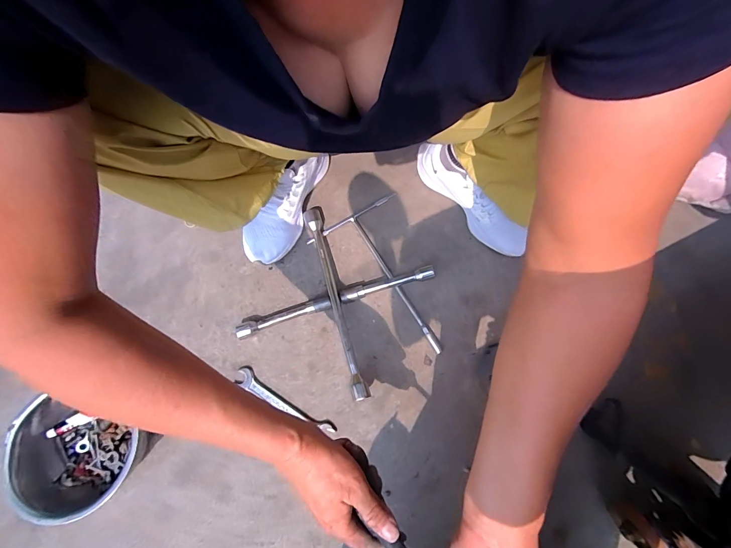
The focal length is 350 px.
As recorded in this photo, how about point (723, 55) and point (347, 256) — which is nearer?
point (723, 55)

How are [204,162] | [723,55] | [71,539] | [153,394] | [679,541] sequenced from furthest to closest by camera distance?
1. [71,539]
2. [679,541]
3. [204,162]
4. [153,394]
5. [723,55]

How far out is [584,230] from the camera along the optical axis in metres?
0.223

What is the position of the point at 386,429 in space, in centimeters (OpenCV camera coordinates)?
(3.3, 24.2, 53.9)

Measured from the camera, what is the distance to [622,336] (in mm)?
265

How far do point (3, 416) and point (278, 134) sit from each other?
68.8 cm

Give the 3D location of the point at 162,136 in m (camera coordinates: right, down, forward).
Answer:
(-0.177, -0.120, 0.303)

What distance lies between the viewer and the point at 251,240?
60.0 cm

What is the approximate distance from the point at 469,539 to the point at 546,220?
0.883 feet

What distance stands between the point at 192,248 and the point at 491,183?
1.742 ft

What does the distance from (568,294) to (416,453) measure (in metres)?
0.372

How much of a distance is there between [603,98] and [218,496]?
2.090 feet

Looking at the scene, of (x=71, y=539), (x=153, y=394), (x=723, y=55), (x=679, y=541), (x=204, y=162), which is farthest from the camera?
(x=71, y=539)

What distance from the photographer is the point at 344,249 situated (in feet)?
2.084

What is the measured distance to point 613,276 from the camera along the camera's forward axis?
0.866 ft

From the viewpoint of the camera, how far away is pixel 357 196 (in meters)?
0.659

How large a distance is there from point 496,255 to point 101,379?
57.0 centimetres

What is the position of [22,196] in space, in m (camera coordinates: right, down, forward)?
(-0.177, -0.040, 0.179)

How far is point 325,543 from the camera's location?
49.3 cm

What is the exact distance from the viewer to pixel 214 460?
20.79 inches

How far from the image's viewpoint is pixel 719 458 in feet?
1.645
